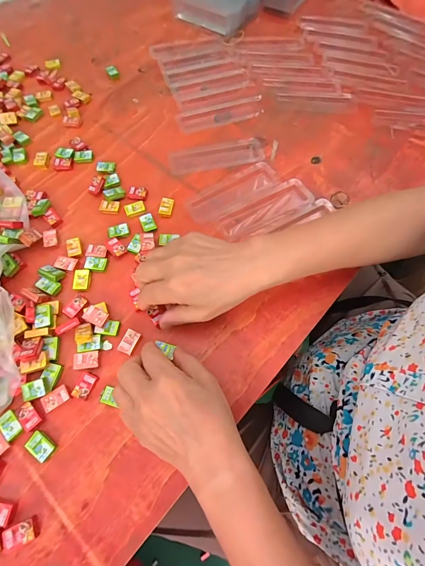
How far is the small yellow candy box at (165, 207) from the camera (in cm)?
39.8
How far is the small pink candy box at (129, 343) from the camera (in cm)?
32.2
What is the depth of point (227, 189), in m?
0.41
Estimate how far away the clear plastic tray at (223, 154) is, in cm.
43.9
